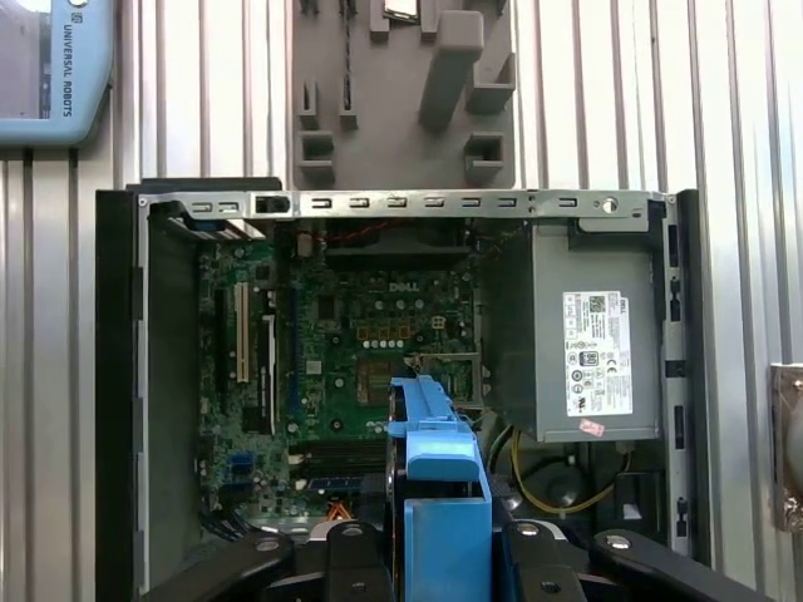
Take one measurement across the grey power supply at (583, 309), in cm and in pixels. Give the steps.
True size ≈ 12.8 cm
Opposite edges: (580, 232), (588, 437)
Apparent size = sqrt((588 - 580)^2 + (437 - 232)^2) = 205 px
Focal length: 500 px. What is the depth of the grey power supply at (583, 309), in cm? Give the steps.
Distance from the camera = focal length * true size / apparent size = 500 * 12.8 / 205 = 31.2 cm
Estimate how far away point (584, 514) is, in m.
0.439
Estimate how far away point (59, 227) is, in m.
0.451
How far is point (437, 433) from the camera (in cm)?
14.1
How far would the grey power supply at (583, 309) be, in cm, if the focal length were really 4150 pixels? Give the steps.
Distance from the camera = focal length * true size / apparent size = 4150 * 12.8 / 205 = 259.1 cm
